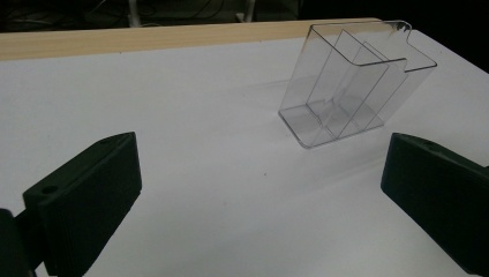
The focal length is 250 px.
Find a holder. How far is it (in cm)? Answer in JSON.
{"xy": [360, 70], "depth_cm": 18.8}
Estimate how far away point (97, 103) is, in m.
0.250
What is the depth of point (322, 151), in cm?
26.0
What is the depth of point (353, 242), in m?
0.200
